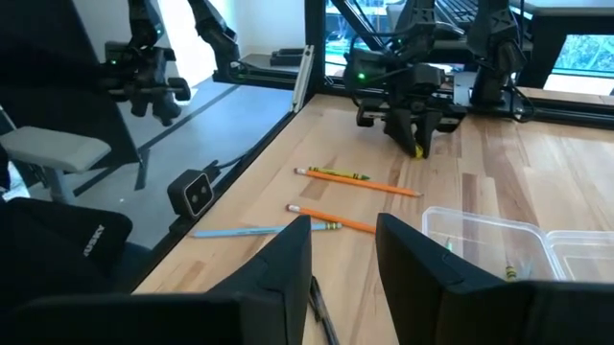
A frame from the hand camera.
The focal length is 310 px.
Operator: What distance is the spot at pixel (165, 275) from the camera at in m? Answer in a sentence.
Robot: From where the picture was taken, the spot at pixel (165, 275) is about 0.332 metres away.
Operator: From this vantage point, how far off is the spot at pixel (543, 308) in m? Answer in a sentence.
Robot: The image puts the spot at pixel (543, 308) at a depth of 0.036 metres.
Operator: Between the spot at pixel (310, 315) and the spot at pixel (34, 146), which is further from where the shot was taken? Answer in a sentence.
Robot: Of the spot at pixel (34, 146) and the spot at pixel (310, 315), the camera is farther from the spot at pixel (34, 146).
